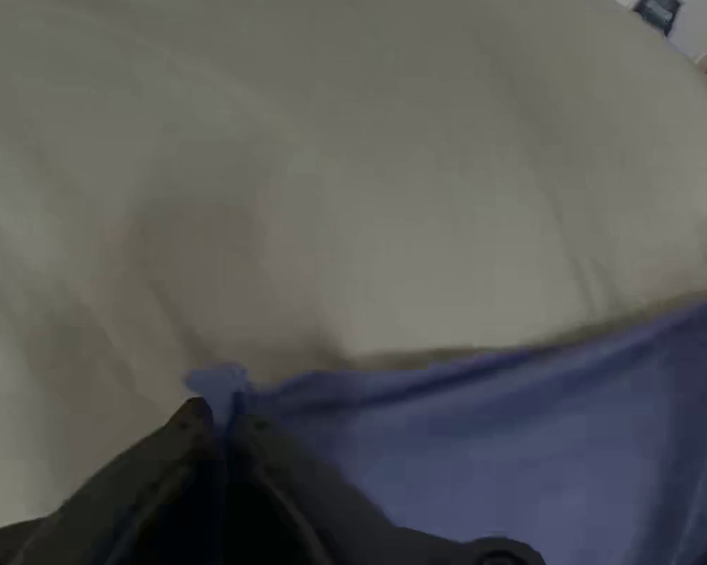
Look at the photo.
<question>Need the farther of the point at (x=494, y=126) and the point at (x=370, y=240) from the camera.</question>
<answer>As for the point at (x=494, y=126) and the point at (x=370, y=240), the farther away is the point at (x=494, y=126).</answer>
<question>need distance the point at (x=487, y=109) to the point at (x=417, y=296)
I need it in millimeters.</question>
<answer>As the crow flies, the point at (x=487, y=109) to the point at (x=417, y=296) is 137 mm.</answer>
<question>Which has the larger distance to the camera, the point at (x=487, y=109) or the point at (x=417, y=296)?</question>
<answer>Ranking the point at (x=487, y=109) and the point at (x=417, y=296) by depth, the farther comes out as the point at (x=487, y=109).</answer>
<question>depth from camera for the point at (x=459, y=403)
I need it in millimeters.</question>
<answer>The distance between the lens and the point at (x=459, y=403) is 162 mm.</answer>
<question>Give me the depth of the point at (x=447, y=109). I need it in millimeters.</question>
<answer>The scene depth at the point at (x=447, y=109) is 206 mm.</answer>
